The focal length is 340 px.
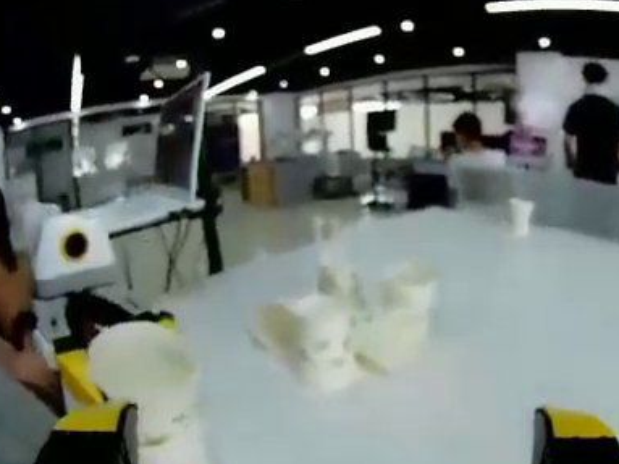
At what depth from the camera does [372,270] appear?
63.6 centimetres

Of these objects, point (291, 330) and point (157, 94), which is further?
point (157, 94)

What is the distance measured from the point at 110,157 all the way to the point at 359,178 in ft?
14.128

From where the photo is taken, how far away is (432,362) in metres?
0.347

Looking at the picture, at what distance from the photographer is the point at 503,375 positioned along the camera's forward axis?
0.303 metres

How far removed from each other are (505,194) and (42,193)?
6.341 metres

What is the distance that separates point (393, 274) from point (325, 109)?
576.7 cm

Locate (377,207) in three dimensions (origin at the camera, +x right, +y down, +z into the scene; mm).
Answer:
(978, -357, 4866)

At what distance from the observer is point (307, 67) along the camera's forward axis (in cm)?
561.8

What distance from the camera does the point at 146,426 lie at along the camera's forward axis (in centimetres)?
15.2

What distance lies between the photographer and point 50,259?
21.2cm

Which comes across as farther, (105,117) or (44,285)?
(105,117)

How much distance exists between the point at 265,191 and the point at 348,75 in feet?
8.285

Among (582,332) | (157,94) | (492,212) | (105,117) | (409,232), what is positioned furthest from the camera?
(157,94)

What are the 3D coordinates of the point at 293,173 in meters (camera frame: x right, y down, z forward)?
(-0.261, -0.933, 5.413)

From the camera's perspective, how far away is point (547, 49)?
341.6 centimetres

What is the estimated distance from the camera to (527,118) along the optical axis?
2467 mm

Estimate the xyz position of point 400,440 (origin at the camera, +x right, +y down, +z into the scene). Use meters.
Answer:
(0.076, 0.177, 0.244)

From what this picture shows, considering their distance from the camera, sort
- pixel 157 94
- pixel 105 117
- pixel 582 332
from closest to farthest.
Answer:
pixel 582 332 < pixel 105 117 < pixel 157 94

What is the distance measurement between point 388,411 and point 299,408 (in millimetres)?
86

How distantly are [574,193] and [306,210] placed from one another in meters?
4.354

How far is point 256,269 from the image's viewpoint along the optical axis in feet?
2.247

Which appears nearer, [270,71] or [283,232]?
[283,232]
